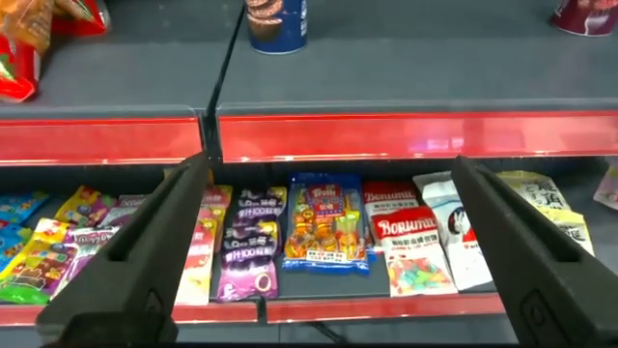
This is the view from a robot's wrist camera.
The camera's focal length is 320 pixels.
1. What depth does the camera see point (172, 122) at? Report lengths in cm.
~26.1 centimeters.
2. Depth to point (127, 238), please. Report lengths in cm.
~8.3 centimeters.
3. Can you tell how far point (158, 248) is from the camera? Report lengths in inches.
~3.2 inches.
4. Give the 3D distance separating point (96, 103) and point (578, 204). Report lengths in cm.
~91.3 centimeters.
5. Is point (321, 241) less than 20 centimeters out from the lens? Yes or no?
No.
